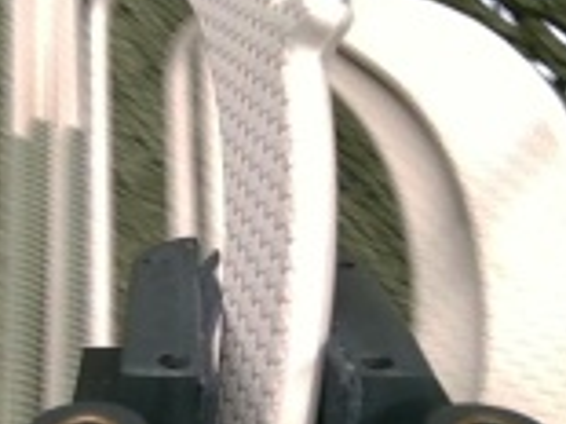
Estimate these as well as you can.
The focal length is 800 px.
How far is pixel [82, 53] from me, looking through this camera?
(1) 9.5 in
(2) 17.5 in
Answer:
1
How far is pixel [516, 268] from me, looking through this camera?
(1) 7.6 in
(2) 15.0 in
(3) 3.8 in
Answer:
3
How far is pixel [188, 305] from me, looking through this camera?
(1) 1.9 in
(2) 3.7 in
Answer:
2
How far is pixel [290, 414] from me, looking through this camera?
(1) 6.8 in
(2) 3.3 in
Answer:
2
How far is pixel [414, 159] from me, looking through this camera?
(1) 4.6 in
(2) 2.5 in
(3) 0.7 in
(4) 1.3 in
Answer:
1
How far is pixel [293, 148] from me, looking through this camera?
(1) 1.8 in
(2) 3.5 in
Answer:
2
